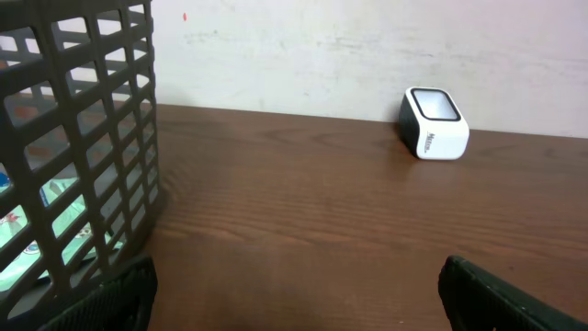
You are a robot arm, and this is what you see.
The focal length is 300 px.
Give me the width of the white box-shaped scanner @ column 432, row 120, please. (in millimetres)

Roughly 111mm

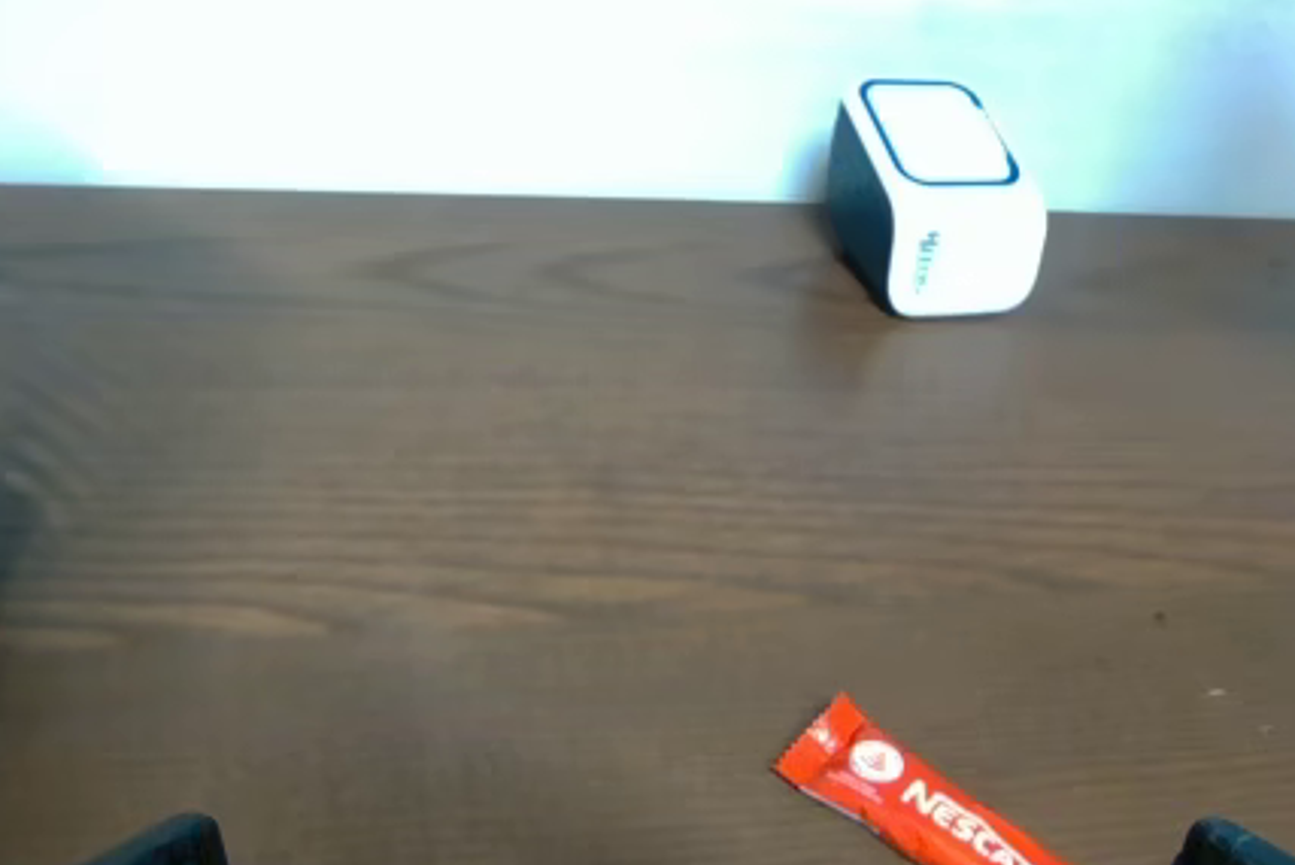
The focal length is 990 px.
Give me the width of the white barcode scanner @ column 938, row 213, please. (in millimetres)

Roughly 115mm

